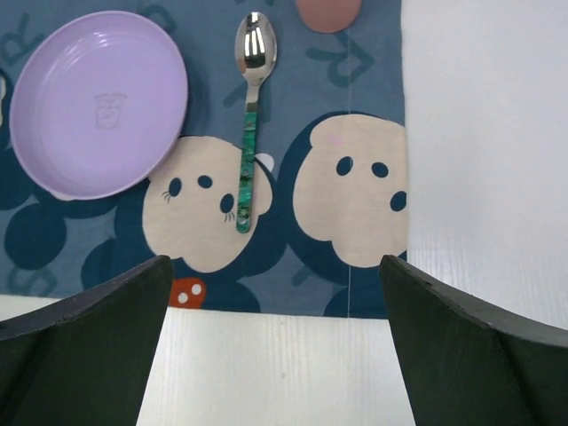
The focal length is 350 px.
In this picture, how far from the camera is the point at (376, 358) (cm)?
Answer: 29 cm
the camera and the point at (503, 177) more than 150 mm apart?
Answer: yes
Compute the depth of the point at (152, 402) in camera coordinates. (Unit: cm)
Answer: 32 cm
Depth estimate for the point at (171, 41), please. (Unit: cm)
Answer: 34 cm
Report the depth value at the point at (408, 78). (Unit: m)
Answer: 0.32 m
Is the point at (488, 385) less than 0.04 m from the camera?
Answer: no
